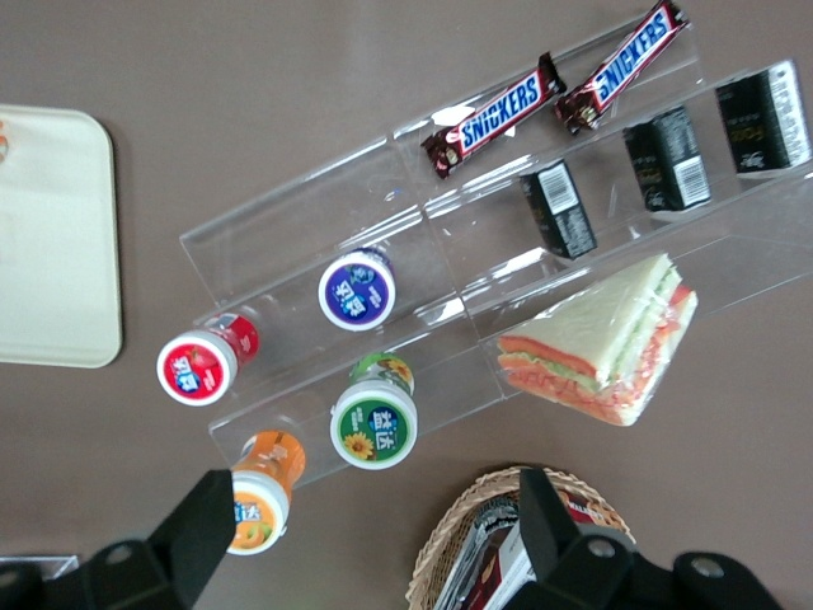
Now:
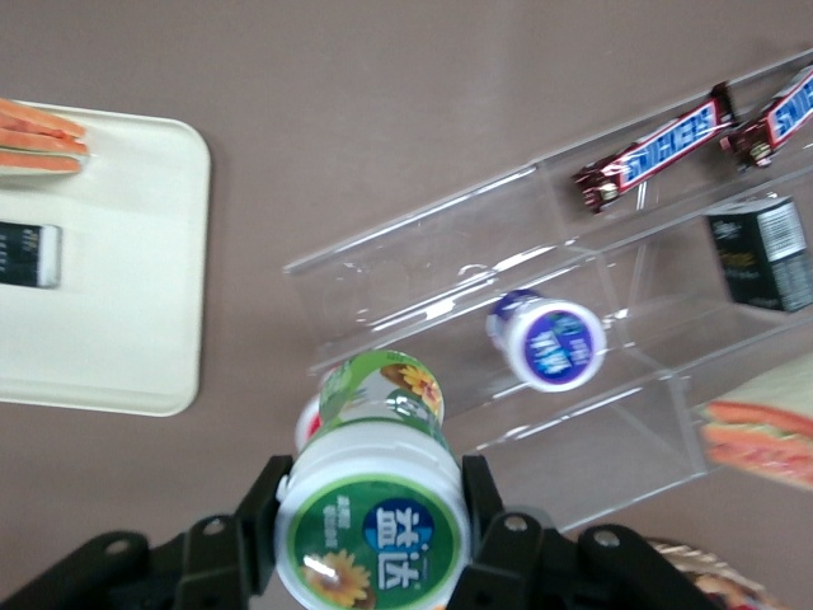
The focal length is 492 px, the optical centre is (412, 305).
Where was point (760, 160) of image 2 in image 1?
[590, 122]
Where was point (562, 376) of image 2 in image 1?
[361, 318]
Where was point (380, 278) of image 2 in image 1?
[268, 243]
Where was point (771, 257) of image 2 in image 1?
[554, 211]
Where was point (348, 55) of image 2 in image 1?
[223, 44]
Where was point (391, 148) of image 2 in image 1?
[268, 126]
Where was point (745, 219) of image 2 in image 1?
[531, 178]
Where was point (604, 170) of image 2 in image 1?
[446, 138]
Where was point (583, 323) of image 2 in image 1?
[374, 273]
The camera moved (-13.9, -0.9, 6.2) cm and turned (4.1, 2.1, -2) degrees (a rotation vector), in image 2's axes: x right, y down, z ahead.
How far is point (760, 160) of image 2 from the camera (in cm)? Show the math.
In image 1: (590, 122)
Lens distortion: small
With the camera's turn undone = (590, 122) rotated by (-4.1, -2.1, 2) degrees = (571, 169)
Shift in x = 571 - 760 = -189 px
Pixels from centre = 571 - 412 = 159 px
Depth = (focal length * move right - pixels from centre * move ahead) / shift = (492 * (-13.9) - 159 * 6.2) / (-189) = (-6838.8 - 985.8) / (-189) = -7824.6 / (-189) = 41.4 cm
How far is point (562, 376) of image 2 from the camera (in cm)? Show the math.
In image 1: (361, 318)
Lens distortion: small
With the camera's turn undone = (361, 318) rotated by (-4.1, -2.1, 2) degrees = (341, 351)
Shift in x = 341 - 562 = -221 px
Pixels from centre = 341 - 412 = -71 px
Depth = (focal length * move right - pixels from centre * move ahead) / shift = (492 * (-13.9) - (-71) * 6.2) / (-221) = (-6838.8 - (-440.2)) / (-221) = -6398.6 / (-221) = 29.0 cm
